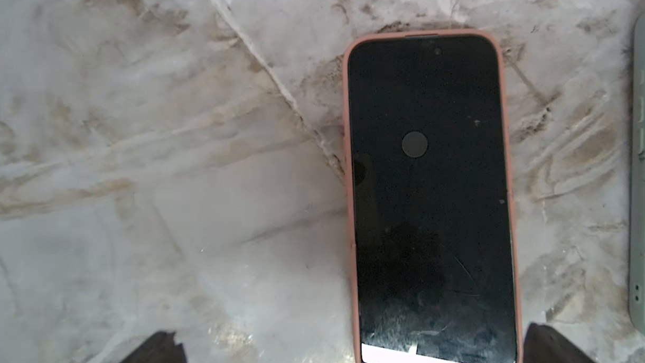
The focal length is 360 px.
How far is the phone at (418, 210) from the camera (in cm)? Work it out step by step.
True size ≈ 7.1 cm
Edges: (349, 214), (512, 206)
Size in the image = sqrt((512 - 349)^2 + (214 - 206)^2) = 163 px
Distance = focal length * true size / size in the image = 360 * 7.1 / 163 = 15.7 cm
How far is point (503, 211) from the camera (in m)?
0.155
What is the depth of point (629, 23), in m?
0.174
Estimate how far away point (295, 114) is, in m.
0.169
